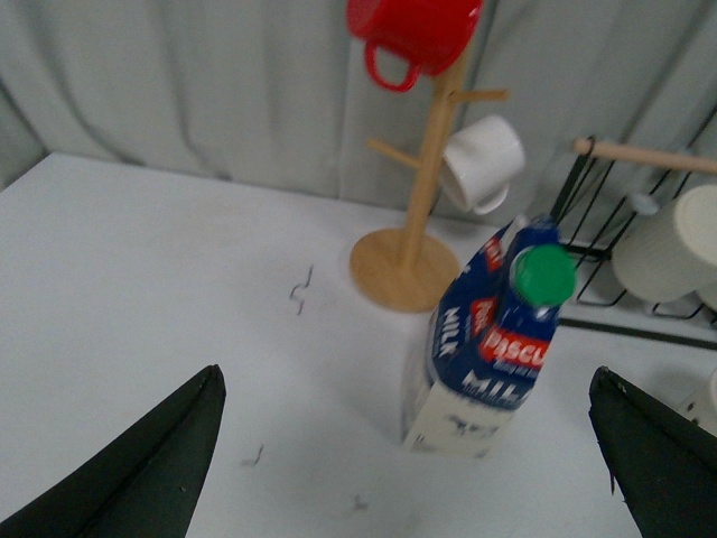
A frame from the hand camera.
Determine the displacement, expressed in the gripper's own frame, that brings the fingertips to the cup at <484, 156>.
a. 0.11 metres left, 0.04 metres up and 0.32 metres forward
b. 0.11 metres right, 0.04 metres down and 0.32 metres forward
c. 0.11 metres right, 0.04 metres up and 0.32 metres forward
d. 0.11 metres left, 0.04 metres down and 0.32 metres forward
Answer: b. 0.11 metres right, 0.04 metres down and 0.32 metres forward
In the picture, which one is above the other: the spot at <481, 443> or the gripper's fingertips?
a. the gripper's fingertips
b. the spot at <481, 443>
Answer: a. the gripper's fingertips
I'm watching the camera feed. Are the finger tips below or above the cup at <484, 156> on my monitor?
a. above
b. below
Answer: b. below
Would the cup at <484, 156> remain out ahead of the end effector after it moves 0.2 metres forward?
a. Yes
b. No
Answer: a. Yes
